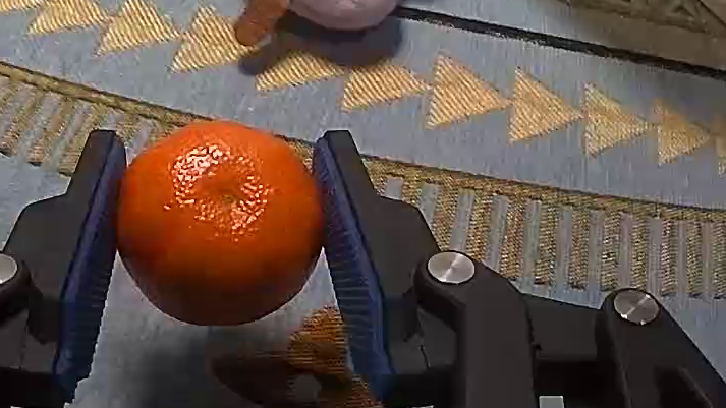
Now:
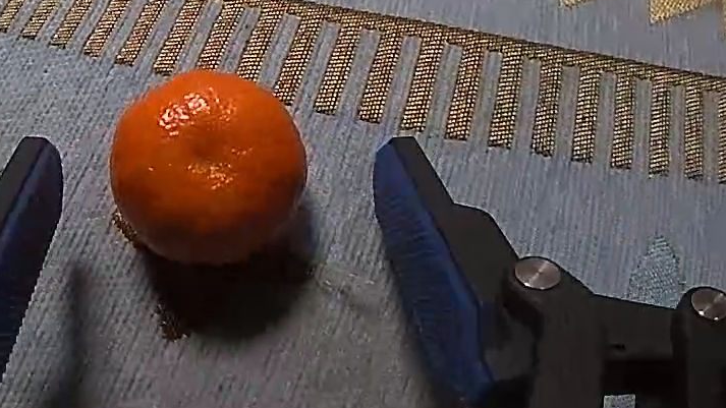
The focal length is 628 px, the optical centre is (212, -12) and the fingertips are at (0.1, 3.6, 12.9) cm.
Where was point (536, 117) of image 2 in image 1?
[571, 256]
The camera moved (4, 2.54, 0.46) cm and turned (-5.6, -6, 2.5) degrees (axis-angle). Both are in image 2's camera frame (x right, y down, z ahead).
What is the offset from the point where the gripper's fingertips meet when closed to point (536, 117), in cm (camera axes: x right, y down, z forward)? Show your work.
Same point in image 1: (571, 256)
Lens distortion: too large to triangulate
Depth ≈ 13.2 cm
Right of the camera ≈ 7.6 cm
Down from the camera ≈ 3.0 cm
From the fingertips = (right, down, depth) - fingertips = (7.6, 3.0, 13.2) - (0.1, 3.6, 12.9) = (7.5, -0.6, 0.3) cm
Between the fingers? no
